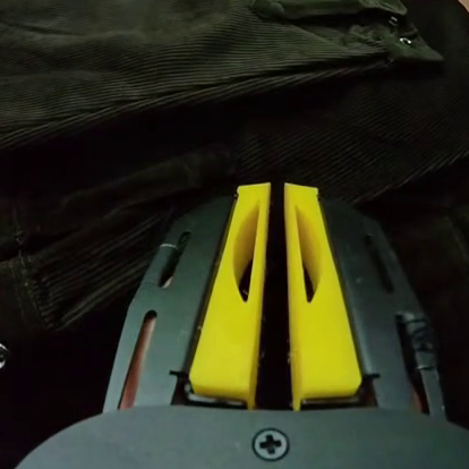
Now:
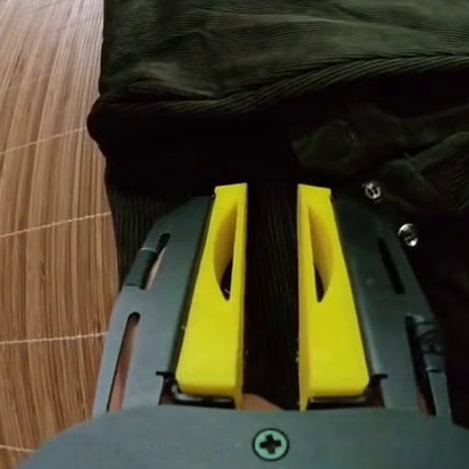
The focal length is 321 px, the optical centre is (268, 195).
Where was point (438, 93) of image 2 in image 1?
[103, 154]
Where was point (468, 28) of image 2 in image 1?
[197, 47]
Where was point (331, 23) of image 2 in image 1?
[11, 83]
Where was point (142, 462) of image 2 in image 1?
on the gripper
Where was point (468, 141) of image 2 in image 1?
[125, 217]
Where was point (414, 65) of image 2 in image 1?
[63, 126]
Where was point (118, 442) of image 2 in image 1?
on the gripper
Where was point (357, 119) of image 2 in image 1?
out of view
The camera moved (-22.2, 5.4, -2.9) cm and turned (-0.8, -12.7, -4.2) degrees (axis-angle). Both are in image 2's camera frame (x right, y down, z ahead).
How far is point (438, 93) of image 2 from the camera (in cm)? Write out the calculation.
Match in image 1: (103, 154)
Lens distortion: too large to triangulate
Depth ~ 26.1 cm
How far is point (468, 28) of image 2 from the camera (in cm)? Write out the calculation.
Match in image 1: (197, 47)
Lens distortion: too large to triangulate
Depth ~ 29.6 cm
